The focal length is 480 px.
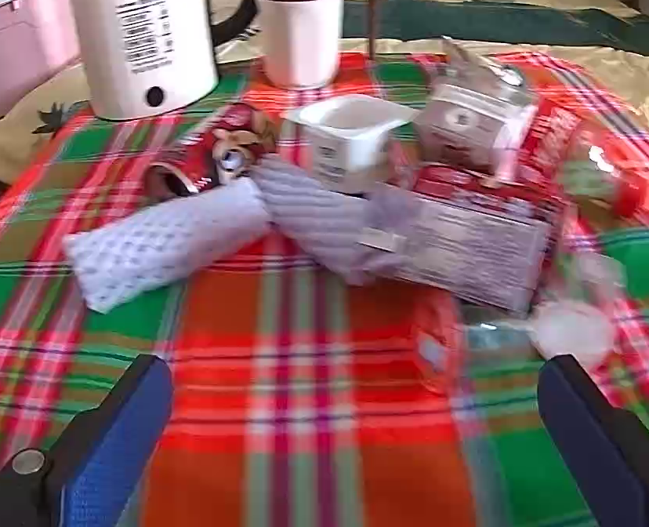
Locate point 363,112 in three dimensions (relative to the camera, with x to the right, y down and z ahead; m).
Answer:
(0.023, -0.092, 0.285)

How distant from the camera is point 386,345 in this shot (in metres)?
0.219

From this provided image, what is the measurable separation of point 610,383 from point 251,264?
195mm

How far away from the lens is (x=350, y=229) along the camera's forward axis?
23.3 centimetres

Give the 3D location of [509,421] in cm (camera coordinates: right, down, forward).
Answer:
(7.5, 6.7, 18.2)

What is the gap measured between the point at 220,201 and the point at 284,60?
251 mm

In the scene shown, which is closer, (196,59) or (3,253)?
(3,253)

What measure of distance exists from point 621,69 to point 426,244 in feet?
2.658

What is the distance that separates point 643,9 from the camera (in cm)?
114.8

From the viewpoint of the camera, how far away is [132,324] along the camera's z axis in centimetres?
23.5

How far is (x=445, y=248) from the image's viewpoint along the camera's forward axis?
17.6 cm

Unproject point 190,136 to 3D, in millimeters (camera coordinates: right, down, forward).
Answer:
(-83, -76, 280)

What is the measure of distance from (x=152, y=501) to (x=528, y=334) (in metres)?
0.183

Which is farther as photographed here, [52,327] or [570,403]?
[52,327]

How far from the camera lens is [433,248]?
177 mm

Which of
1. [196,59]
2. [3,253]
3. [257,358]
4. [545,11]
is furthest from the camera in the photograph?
[545,11]

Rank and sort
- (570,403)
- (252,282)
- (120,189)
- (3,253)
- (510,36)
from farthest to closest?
(510,36), (120,189), (3,253), (252,282), (570,403)

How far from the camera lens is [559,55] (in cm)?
77.6

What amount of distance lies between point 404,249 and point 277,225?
4.19 inches

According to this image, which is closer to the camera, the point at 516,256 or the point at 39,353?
the point at 516,256

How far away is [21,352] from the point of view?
21.8cm

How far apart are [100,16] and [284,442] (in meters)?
0.390

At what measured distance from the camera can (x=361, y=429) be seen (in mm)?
186
